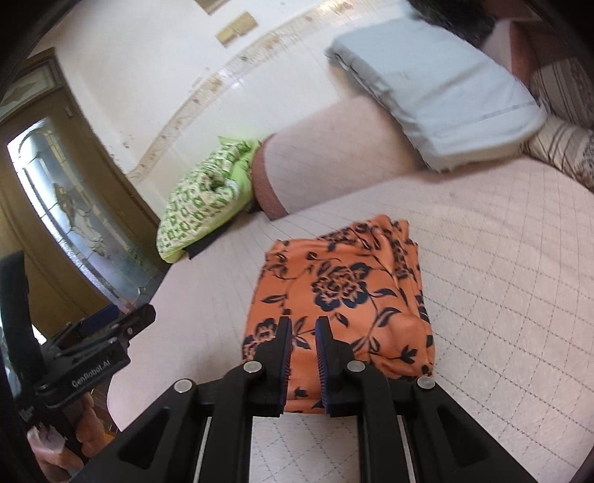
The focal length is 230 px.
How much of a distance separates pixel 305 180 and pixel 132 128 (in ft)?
3.821

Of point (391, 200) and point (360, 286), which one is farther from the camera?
point (391, 200)

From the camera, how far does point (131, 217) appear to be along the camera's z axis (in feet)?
3.537

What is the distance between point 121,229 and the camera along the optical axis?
1.007m

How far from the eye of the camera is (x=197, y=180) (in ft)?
1.900

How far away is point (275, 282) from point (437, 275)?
8.64 inches

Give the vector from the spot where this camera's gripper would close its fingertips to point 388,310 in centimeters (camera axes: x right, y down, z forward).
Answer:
(8.2, 1.1, 7.0)

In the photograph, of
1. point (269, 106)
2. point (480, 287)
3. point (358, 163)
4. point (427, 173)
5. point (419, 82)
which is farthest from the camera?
point (269, 106)

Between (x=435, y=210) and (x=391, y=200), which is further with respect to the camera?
(x=391, y=200)

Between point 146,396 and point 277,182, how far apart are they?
0.654m

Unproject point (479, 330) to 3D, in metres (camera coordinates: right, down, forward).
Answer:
(0.184, 0.072, 0.172)

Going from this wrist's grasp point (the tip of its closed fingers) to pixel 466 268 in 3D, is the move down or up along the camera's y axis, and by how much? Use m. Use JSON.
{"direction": "up", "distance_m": 0.026}

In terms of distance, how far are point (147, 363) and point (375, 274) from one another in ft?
1.888

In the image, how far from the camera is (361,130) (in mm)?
486

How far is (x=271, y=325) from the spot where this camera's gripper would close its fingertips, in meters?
0.149

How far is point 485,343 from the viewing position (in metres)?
0.159

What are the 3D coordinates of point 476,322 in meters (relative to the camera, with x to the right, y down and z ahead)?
(0.185, 0.065, 0.181)

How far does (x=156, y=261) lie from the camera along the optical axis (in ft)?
3.891

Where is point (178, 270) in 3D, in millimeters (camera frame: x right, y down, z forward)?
(-478, 40, 814)

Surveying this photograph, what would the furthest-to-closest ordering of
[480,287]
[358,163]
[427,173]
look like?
[358,163] → [427,173] → [480,287]

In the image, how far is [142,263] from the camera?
110.2cm

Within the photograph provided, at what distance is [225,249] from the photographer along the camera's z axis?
681mm

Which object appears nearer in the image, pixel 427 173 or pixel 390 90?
pixel 390 90

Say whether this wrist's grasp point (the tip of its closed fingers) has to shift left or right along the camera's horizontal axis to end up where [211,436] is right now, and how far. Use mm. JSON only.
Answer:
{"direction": "left", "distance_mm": 25}

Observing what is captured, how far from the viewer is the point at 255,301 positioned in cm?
31.6

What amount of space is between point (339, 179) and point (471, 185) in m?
0.333

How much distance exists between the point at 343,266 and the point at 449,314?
0.142 m
